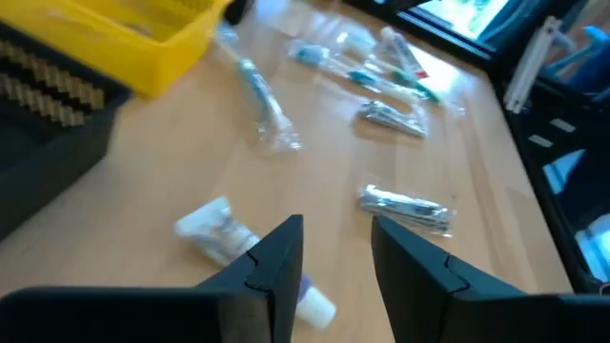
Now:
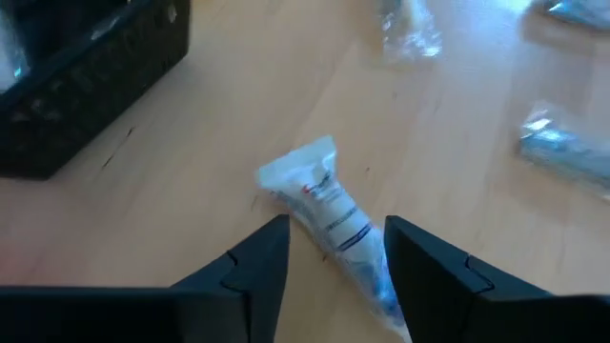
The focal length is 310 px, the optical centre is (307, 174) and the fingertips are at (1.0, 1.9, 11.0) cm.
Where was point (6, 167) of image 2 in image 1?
out of view
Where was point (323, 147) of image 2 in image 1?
[220, 204]
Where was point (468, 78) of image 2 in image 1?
[321, 162]
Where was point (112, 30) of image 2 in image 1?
[64, 144]
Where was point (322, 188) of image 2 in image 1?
[226, 224]
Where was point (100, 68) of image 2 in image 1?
[46, 170]
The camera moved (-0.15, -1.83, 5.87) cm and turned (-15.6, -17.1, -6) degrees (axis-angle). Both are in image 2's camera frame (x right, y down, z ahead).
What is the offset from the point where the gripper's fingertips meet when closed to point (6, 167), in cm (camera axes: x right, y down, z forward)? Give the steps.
Match in image 1: out of view, so can't triangulate
Estimated depth: about 9.8 cm
Right of the camera = (x - centre x) * depth / focal length = (6 - 307) * 9.8 / 310 = -9.5 cm
Down from the camera = (y - centre y) * depth / focal length = (167 - 174) * 9.8 / 310 = -0.2 cm
Offset = (right, down, depth) - fingertips = (-9.5, -0.2, 9.8) - (1.0, 1.9, 11.0) = (-10.5, -2.1, -1.2) cm
If I closed now, would that point be between the fingertips? no
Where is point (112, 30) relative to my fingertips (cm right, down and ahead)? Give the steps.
Match in image 1: (64, 144)
Lens distortion: small
With the camera's turn undone = (64, 144) rotated by (15.6, 17.1, 6) degrees = (185, 47)
Shift in x = 185 - 112 = 73 px
Pixels from centre = 185 - 307 = -122 px
Depth = (focal length * move right - pixels from centre * move ahead) / shift = (310 * (-0.15) - (-122) * 5.87) / 73 = (-46.5 - (-716.14)) / 73 = 669.64 / 73 = 9.2 cm
Right of the camera = (x - centre x) * depth / focal length = (112 - 307) * 9.2 / 310 = -5.8 cm
Down from the camera = (y - centre y) * depth / focal length = (30 - 174) * 9.2 / 310 = -4.3 cm
Offset = (right, down, depth) - fingertips = (-5.8, -4.3, 9.2) - (1.0, 1.9, 11.0) = (-6.8, -6.2, -1.8) cm
If I closed now, would that point be between the fingertips? no
